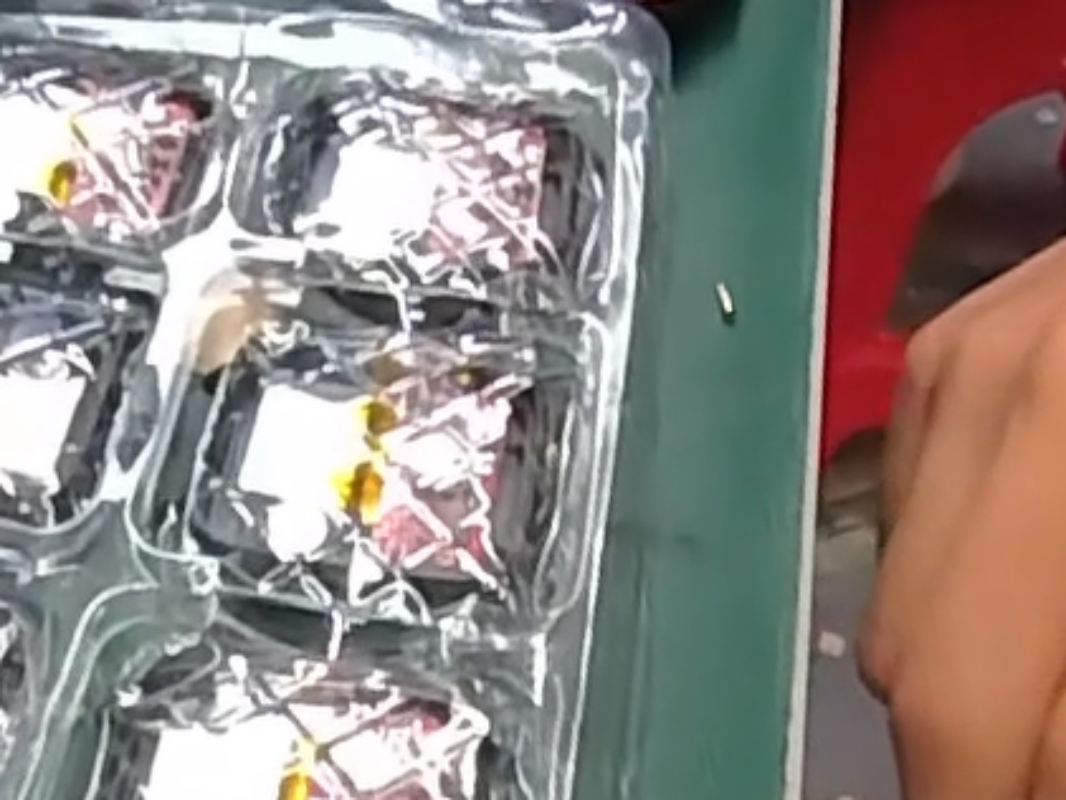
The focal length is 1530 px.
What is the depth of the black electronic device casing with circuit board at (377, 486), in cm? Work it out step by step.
Opposite edges: (192, 470), (557, 470)
Actual span ≈ 4.6 cm
Apparent span = 557 - 192 = 365 px
Depth = focal length · actual span / apparent span = 1530 · 4.6 / 365 = 19.3 cm
